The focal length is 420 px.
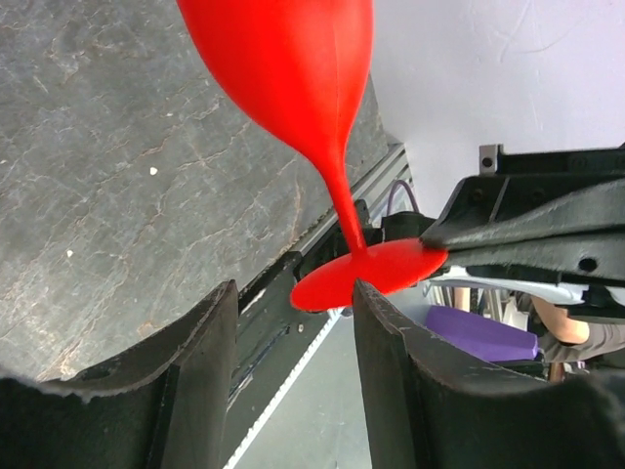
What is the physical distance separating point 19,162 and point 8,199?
0.026 m

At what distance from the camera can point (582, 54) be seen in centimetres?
60.1

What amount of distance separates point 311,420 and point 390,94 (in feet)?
1.817

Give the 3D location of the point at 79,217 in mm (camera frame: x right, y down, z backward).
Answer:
(-173, -13, -307)

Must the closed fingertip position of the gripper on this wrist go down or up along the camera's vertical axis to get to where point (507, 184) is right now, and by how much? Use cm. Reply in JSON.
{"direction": "up", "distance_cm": 4.5}

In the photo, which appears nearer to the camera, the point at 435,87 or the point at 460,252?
the point at 460,252

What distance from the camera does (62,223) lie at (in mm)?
296

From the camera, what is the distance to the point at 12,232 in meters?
0.270

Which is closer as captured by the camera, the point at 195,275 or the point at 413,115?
the point at 195,275

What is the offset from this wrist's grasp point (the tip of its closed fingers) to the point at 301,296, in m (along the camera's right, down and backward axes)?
(0.001, 0.009, -0.039)

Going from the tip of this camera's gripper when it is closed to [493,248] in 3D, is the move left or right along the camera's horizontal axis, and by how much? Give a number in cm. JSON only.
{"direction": "right", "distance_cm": 8.6}

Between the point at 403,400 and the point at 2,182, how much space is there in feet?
0.969

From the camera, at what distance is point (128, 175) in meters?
0.339

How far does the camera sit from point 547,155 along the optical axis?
0.766ft

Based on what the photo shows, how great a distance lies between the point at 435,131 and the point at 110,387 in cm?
76.9

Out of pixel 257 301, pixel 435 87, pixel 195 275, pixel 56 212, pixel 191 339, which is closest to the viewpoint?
pixel 191 339

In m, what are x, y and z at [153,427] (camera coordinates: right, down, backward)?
(-0.023, 0.028, -0.061)

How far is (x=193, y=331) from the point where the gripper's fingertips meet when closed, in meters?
0.058

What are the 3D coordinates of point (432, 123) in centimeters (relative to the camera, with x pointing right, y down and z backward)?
(21.1, -19.6, -75.4)

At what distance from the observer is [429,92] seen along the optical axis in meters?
0.727

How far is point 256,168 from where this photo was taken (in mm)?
467

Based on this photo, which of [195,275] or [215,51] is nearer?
[215,51]

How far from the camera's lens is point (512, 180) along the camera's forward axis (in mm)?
229

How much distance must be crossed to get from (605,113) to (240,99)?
65.4 cm

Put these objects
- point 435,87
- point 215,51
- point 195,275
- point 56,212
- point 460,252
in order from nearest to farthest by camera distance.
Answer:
1. point 215,51
2. point 460,252
3. point 56,212
4. point 195,275
5. point 435,87

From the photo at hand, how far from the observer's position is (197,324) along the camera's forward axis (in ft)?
0.326

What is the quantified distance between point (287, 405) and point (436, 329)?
440 mm
